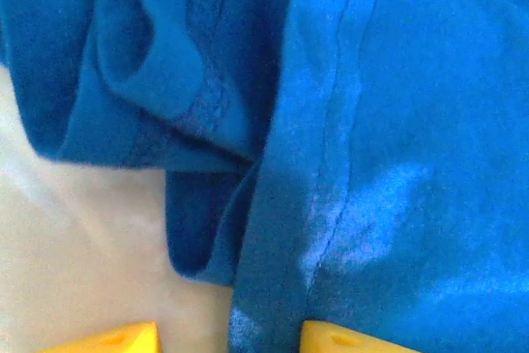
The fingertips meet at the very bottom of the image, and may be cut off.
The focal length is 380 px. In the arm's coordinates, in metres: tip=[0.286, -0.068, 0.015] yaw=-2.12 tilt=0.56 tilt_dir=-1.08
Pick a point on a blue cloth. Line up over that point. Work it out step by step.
Blue cloth: at (337, 115)
Spot straight below the gripper: (228, 339)
Error right in the image ≈ 0.015 m
Error up in the image ≈ 0.052 m
Image right, in the arm's axes = (cos(yaw), sin(yaw)) = (cos(-2.12), sin(-2.12)) = (-0.522, -0.853)
Image up, in the arm's axes = (-sin(yaw), cos(yaw)) = (0.853, -0.522)
Move = error right × image right + error up × image up = 0.015 × (-0.522, -0.853) + 0.052 × (0.853, -0.522) = (0.037, -0.040) m
Goal = tip + move = (0.286, -0.068) + (0.037, -0.040) = (0.323, -0.108) m
Length of the move = √(0.037² + (-0.040)²) = 0.054 m
Lined up before the move (within 0.02 m)? 0.054 ≥ 0.02, so no
